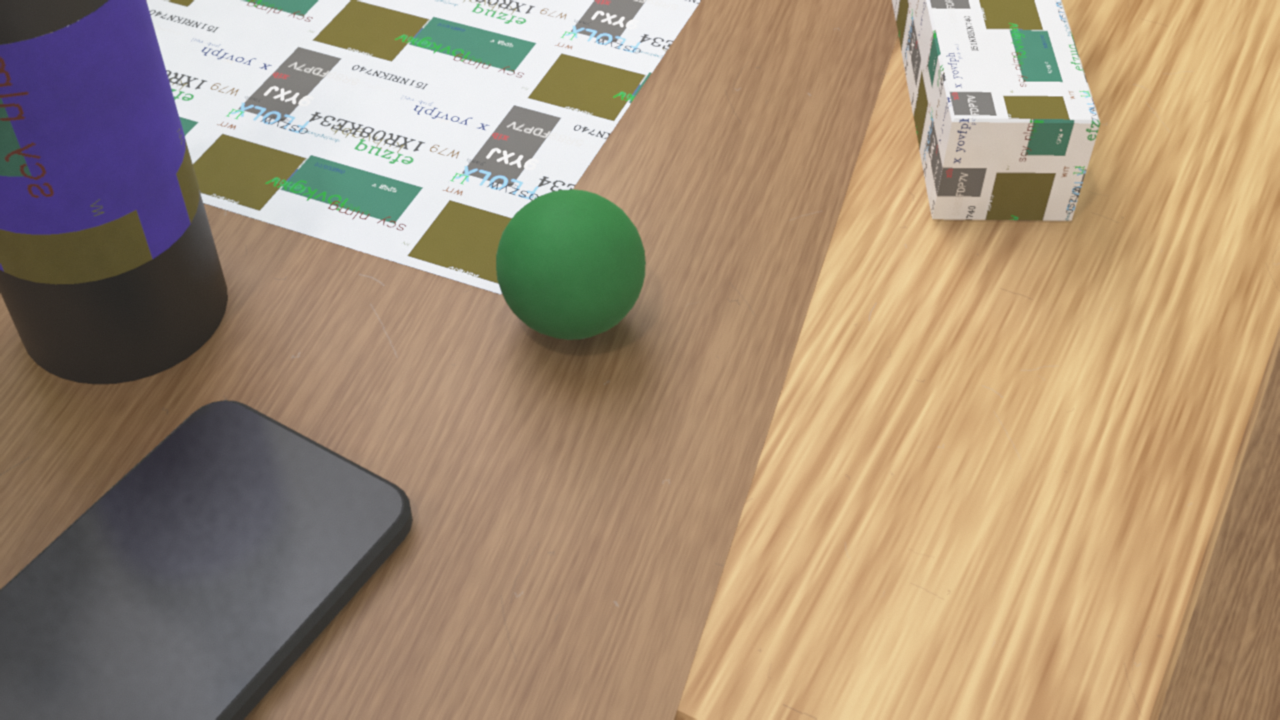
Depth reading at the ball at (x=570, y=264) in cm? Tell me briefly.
About 40.0 centimeters from the camera.
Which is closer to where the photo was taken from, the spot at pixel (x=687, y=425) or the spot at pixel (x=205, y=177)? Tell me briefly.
The spot at pixel (x=687, y=425), it seems.
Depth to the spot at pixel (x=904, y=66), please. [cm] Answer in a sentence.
I'd say 51.9 centimeters.
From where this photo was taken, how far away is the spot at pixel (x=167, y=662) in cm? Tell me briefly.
Somewhere near 34.8 centimeters.
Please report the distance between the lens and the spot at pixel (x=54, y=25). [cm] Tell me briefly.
33.6 centimeters from the camera.
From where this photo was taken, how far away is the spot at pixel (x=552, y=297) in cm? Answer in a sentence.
It's 40.3 centimeters away.
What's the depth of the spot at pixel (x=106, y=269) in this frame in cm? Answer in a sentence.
I'd estimate 38.8 centimeters.
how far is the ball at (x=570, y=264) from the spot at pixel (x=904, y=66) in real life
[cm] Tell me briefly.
approx 18.1 centimeters
